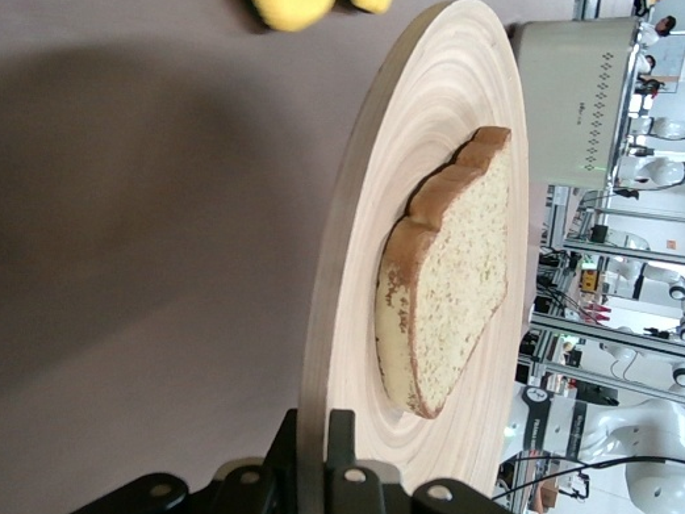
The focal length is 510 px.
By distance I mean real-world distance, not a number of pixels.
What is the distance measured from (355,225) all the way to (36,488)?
19.0 cm

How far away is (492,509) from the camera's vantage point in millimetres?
103

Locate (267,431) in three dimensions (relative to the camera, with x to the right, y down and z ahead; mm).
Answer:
(-55, 128, 370)

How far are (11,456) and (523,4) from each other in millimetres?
916

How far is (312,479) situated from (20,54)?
0.582 feet

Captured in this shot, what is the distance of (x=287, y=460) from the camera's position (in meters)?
0.13

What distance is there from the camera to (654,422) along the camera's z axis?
89.8 centimetres

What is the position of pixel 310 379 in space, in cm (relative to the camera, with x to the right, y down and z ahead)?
(-0.8, 3.3, 13.6)

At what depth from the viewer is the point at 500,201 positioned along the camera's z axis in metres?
0.28

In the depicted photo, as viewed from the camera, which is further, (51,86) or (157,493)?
(51,86)

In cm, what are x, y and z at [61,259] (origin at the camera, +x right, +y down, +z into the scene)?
(-11.6, 0.1, 21.0)

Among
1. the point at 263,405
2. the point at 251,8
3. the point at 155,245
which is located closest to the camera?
the point at 155,245

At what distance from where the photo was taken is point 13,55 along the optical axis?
18.2cm

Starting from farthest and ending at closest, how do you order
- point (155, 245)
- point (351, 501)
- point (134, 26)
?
point (155, 245) > point (134, 26) > point (351, 501)

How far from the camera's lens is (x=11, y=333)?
0.20 meters

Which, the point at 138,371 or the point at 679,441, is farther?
the point at 679,441

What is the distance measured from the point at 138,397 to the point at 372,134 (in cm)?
19.1

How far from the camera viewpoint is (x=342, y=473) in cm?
11.9

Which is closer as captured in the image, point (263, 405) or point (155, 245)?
point (155, 245)

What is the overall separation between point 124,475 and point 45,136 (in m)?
0.17

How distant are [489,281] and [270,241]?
0.462ft

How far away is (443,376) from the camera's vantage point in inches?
9.72

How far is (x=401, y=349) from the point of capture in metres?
0.21
